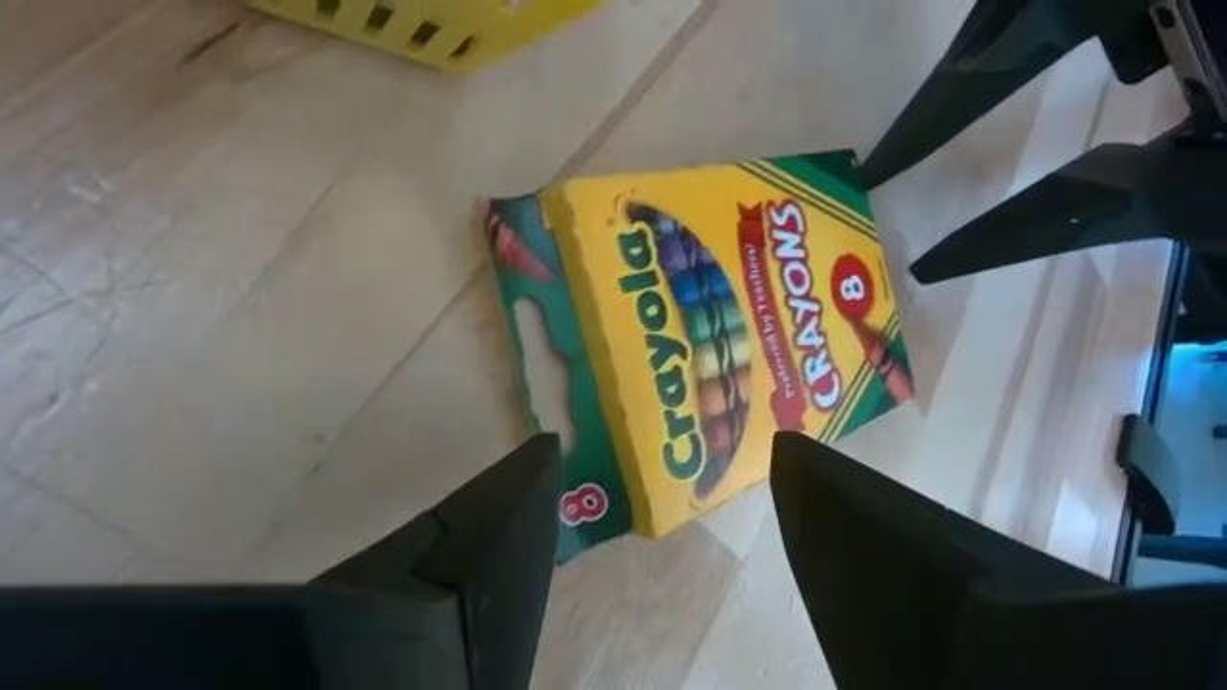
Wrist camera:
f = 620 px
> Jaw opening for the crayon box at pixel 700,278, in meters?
0.068
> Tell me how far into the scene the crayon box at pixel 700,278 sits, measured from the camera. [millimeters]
130
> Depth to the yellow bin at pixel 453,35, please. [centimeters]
10.4
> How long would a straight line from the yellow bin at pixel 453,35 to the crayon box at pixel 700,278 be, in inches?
2.5
